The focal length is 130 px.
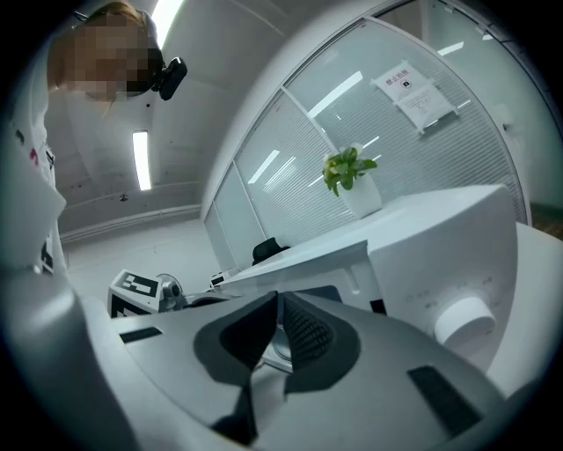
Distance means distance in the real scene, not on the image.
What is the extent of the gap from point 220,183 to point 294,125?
1544mm

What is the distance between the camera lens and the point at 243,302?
83 millimetres

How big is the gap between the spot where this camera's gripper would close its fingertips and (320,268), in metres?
0.048

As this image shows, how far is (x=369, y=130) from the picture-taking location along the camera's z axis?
663mm

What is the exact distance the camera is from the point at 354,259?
0.102 metres

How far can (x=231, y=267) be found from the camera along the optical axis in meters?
2.418

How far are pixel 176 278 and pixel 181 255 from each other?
0.540m

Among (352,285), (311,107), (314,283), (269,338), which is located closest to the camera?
(269,338)

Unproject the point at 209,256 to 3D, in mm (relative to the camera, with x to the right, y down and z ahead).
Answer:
(-1777, 755, 2924)

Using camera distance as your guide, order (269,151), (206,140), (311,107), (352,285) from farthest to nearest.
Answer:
(206,140) > (269,151) > (311,107) > (352,285)

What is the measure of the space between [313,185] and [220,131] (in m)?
1.907

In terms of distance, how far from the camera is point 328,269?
0.389 ft

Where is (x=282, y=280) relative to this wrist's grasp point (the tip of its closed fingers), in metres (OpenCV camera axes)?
(0.006, 0.015, 0.050)

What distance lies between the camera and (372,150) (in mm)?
689

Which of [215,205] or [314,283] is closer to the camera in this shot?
[314,283]

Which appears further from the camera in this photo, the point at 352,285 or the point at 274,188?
the point at 274,188

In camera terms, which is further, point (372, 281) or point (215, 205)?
point (215, 205)

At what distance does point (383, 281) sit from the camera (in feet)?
0.215

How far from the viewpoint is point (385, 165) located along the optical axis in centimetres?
66.1

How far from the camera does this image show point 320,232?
1056 millimetres

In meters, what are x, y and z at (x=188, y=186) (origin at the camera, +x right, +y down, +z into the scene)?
(-2.340, -0.970, 2.805)

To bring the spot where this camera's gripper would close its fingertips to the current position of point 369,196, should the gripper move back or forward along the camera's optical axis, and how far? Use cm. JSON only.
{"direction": "forward", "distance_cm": 9.9}

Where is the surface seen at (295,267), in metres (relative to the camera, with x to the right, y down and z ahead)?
(0.013, 0.046, 0.141)

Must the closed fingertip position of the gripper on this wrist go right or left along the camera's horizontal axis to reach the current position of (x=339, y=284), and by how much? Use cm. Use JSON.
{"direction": "right", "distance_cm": 6.0}

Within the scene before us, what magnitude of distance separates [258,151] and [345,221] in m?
1.153

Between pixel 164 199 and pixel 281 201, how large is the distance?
10.758 feet

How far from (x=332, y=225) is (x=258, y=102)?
1562 millimetres
